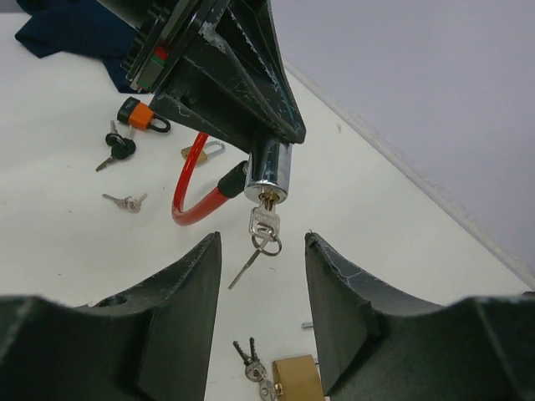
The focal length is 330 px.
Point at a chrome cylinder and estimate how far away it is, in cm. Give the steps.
Pixel: (270, 159)
Endpoints: (266, 195), (271, 139)
Size in pixels = √((271 − 266)² + (195 − 139)²) = 56 px
True size ≈ 3.3 cm
Distance = focal length × true size ÷ size in pixels = 330 × 3.3 ÷ 56 = 19.4 cm
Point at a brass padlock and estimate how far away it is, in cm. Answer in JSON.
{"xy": [298, 383], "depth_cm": 32.3}
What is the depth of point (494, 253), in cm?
59.9
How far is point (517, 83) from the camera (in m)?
0.492
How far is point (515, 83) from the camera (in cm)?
49.4
